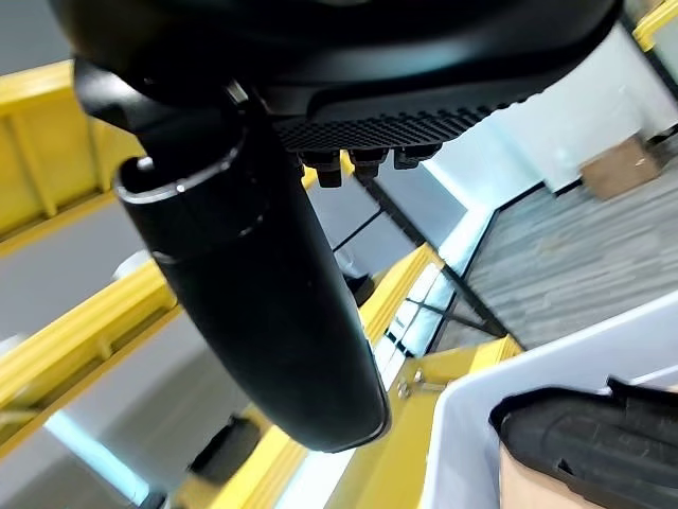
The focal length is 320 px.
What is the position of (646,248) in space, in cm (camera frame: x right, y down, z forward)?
(108.9, -5.7, 111.7)

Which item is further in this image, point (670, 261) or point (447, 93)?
point (670, 261)

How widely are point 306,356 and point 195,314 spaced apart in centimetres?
2.5

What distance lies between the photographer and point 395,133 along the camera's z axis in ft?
0.229

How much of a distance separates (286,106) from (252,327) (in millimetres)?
42

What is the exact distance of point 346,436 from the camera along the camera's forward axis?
8.4 cm

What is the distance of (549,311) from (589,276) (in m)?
0.198

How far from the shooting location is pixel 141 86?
0.048 meters

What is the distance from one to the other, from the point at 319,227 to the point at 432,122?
3.1cm

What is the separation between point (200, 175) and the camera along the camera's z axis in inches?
1.99

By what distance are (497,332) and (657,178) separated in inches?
41.54

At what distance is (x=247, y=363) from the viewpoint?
6.8 centimetres

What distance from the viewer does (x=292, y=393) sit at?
0.074 meters

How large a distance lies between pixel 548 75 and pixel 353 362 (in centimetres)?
6.6

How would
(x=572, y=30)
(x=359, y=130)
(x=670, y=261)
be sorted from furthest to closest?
(x=670, y=261) → (x=359, y=130) → (x=572, y=30)

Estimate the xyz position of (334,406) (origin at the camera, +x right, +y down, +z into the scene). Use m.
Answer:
(-0.001, 0.035, 0.079)

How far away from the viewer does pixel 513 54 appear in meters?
0.046

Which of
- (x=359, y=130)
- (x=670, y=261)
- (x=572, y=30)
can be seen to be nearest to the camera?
(x=572, y=30)

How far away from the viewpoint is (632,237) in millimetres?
1206

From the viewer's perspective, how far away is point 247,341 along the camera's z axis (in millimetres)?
65

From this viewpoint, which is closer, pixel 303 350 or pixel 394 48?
pixel 394 48

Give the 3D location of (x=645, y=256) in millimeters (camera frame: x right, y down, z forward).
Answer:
(1063, -30, 1095)

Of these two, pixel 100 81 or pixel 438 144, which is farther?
pixel 438 144
